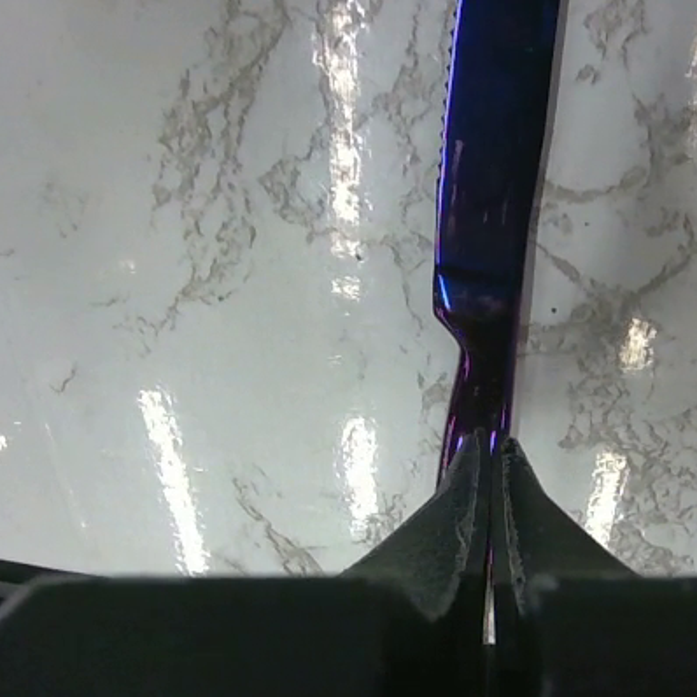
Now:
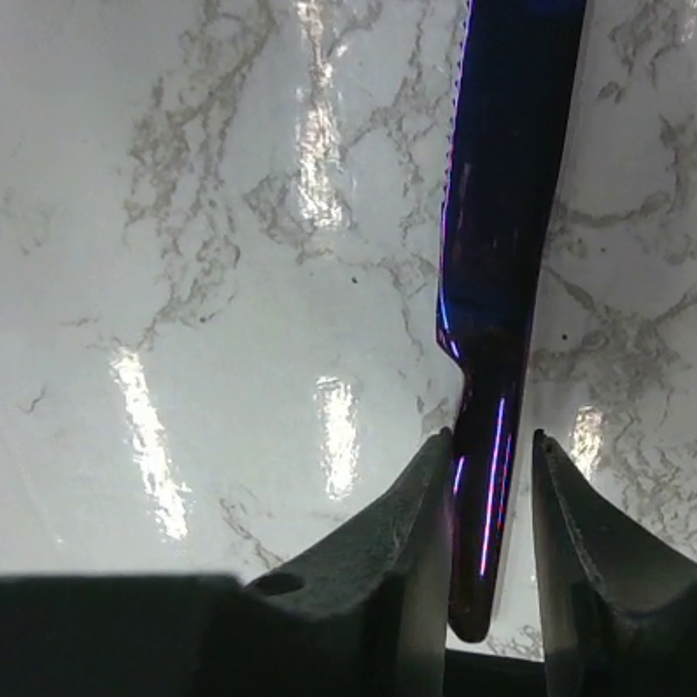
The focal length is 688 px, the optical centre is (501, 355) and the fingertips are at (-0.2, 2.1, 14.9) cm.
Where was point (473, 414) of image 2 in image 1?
[469, 390]
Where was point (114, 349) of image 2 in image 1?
[139, 328]
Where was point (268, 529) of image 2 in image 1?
[278, 510]
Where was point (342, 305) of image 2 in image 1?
[348, 282]
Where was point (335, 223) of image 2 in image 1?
[341, 202]
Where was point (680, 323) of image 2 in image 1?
[661, 294]
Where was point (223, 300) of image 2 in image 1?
[239, 279]
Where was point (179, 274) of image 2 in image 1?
[200, 254]
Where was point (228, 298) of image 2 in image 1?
[244, 277]
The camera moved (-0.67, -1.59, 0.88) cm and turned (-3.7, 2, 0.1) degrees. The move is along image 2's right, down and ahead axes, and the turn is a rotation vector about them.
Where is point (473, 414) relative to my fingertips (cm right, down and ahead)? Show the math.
Match in image 1: (469, 390)
Lens distortion: small
Without the rotation = (469, 390) rotated by (3.7, -2, -0.1) degrees = (445, 346)
Parallax in y = 346 - 414 = -68 px
Pixels from centre = 346 - 355 = -9 px
Depth = (focal length * move down - pixels from centre * move ahead) / parallax = (688 * (-1.59) - (-9) * 0.88) / (-68) = (-1093.92 - (-7.92)) / (-68) = -1086 / (-68) = 16.0 cm
Right of the camera = (x - centre x) * depth / focal length = (473 - 501) * 16.0 / 688 = -0.7 cm
Down from the camera = (y - centre y) * depth / focal length = (414 - 355) * 16.0 / 688 = 1.4 cm
From the fingertips = (right, down, depth) - fingertips = (-0.7, 1.4, 16.0) - (-0.2, 2.1, 14.9) = (-0.5, -0.7, 1.1) cm
Would closing now pinch that exact spot? maybe
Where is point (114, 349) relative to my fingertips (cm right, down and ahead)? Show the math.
Match in image 1: (139, 328)
Lens distortion: small
Without the rotation = (139, 328) rotated by (3.7, -2, -0.1) degrees = (106, 283)
Parallax in y = 283 - 349 = -66 px
Pixels from centre = 283 - 355 = -72 px
Depth = (focal length * move down - pixels from centre * move ahead) / parallax = (688 * (-1.59) - (-72) * 0.88) / (-66) = (-1093.92 - (-63.36)) / (-66) = -1030.56 / (-66) = 15.6 cm
Right of the camera = (x - centre x) * depth / focal length = (114 - 501) * 15.6 / 688 = -8.8 cm
Down from the camera = (y - centre y) * depth / focal length = (349 - 355) * 15.6 / 688 = -0.1 cm
From the fingertips = (right, down, depth) - fingertips = (-8.8, -0.1, 15.6) - (-0.2, 2.1, 14.9) = (-8.6, -2.2, 0.7) cm
Would closing now pinch that exact spot? no
